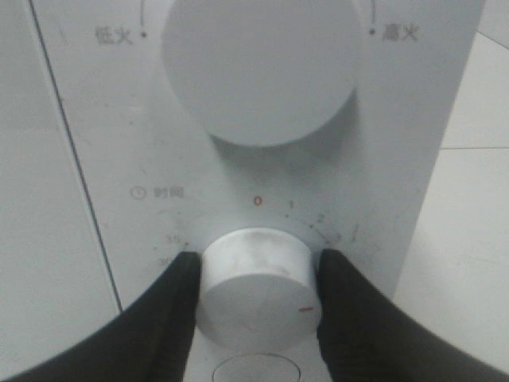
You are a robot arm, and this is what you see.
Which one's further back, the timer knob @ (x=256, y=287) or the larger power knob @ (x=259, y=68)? timer knob
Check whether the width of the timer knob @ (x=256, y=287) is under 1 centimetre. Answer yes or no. No
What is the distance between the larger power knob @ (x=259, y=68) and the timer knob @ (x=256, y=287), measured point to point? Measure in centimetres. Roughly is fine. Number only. 6
